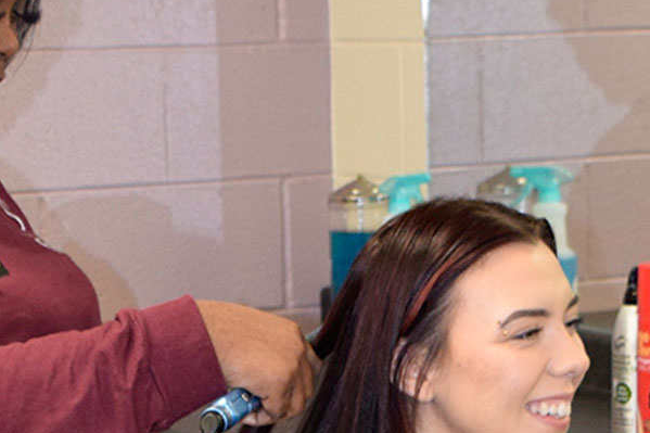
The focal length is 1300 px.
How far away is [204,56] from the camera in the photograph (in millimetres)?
2684

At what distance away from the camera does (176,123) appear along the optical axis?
267 centimetres

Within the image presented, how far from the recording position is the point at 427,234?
4.52 ft

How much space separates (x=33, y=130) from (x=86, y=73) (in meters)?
0.16

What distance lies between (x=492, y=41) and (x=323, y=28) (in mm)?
358

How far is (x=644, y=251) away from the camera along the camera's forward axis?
2667 mm

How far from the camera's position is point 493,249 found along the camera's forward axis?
137cm

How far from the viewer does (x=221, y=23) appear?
2693mm

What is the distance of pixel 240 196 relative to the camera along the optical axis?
2741mm

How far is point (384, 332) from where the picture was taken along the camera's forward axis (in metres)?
1.36

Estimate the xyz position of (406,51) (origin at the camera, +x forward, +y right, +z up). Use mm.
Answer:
(2709, 164, 335)

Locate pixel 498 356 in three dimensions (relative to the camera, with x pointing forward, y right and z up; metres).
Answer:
(1.36, 0.18, -0.14)

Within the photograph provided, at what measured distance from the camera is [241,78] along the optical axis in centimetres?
272

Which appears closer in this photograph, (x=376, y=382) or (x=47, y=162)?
(x=376, y=382)

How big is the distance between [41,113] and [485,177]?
90cm

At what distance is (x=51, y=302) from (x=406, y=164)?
1.52m

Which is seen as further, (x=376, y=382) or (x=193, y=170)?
(x=193, y=170)

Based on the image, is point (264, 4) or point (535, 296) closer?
point (535, 296)

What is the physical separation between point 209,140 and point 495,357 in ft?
4.72

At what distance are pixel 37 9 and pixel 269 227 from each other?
4.41ft

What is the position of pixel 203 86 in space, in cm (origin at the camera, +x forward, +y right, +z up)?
(269, -25, 27)
